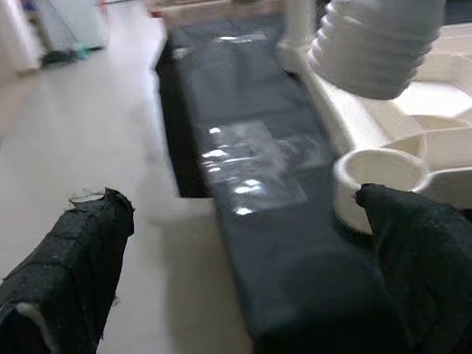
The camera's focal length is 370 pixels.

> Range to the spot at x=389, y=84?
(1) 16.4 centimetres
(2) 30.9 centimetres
(1)
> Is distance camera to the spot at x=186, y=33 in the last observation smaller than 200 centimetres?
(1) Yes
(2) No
(1)
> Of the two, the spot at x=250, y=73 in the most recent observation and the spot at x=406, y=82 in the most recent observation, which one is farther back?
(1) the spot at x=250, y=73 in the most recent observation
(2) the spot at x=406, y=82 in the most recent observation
(1)
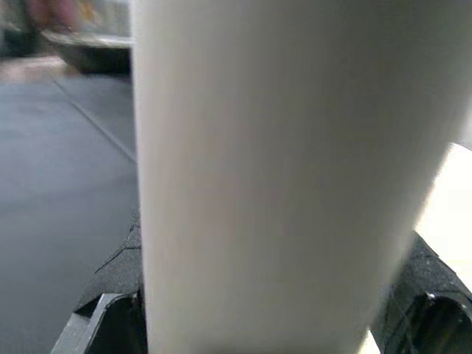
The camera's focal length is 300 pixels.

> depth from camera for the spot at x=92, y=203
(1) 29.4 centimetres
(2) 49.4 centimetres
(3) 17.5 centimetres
(1)
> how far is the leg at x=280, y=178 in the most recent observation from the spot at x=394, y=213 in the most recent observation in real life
2.4 centimetres.
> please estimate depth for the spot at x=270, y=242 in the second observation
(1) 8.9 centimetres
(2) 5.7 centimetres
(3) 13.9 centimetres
(2)
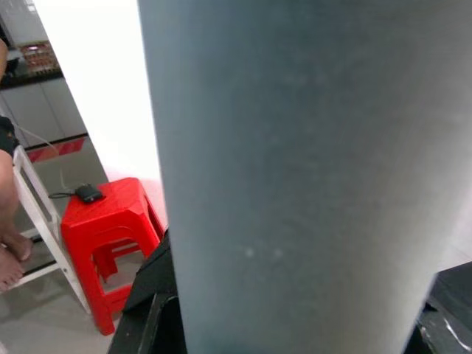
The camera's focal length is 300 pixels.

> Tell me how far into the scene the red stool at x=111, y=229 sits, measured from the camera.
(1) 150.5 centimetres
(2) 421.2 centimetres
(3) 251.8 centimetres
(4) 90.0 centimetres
(4)
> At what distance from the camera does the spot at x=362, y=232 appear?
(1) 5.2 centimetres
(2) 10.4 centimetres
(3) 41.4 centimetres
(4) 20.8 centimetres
(1)
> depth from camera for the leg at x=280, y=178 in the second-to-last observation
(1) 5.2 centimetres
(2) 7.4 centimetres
(1)
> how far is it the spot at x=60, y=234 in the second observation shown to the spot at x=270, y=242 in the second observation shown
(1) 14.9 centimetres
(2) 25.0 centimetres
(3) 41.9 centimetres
(2)
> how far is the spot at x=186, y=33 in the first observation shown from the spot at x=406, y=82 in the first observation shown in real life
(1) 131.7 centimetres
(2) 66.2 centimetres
(2)
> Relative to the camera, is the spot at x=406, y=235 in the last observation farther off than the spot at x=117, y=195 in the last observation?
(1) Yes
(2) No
(2)
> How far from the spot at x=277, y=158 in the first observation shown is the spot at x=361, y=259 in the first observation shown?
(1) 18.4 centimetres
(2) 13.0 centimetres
(2)
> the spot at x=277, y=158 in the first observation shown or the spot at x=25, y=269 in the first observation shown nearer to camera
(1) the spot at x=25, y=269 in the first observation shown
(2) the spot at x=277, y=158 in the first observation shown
(1)
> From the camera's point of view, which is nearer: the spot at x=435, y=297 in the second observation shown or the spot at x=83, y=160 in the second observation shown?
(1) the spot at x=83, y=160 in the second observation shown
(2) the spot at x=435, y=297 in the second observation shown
(2)
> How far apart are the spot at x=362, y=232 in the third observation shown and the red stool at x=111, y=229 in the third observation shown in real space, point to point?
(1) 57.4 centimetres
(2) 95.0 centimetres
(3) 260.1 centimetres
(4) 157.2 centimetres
(2)
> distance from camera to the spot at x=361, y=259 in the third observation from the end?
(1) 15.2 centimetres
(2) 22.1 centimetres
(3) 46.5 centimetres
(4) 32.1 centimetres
(2)
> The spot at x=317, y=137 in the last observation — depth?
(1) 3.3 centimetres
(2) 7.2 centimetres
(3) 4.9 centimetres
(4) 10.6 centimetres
(3)
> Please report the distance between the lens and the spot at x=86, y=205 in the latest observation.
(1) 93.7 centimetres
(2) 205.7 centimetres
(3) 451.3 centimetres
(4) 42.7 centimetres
(1)
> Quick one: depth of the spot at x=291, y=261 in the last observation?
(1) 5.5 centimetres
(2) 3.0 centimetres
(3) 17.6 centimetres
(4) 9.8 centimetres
(1)
